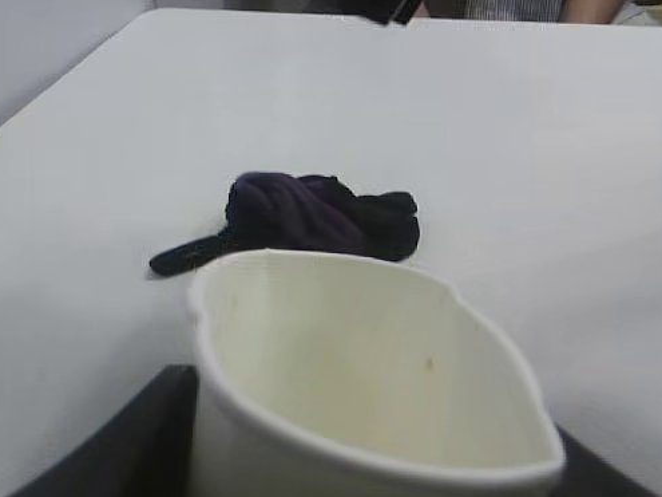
<question>From the camera, how far is the spot at pixel (532, 51) (cm)? Number only.</question>
<answer>57.6</answer>
<question>Quick one: depth of the spot at pixel (504, 204) (cm)? Number only.</question>
<answer>39.2</answer>
<question>What's the distance from my viewpoint to the spot at pixel (66, 133) (cm)? Number only.</question>
<answer>47.4</answer>
